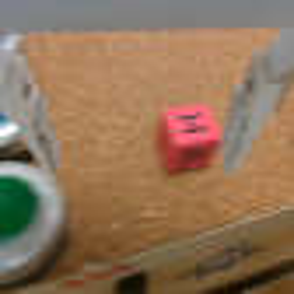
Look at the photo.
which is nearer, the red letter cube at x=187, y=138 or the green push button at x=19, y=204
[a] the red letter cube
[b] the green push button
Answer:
[b]
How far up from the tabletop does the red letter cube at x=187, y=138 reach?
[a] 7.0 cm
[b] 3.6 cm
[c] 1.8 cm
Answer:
[b]
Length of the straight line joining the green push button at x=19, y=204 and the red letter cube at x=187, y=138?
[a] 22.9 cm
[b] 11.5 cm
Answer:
[b]
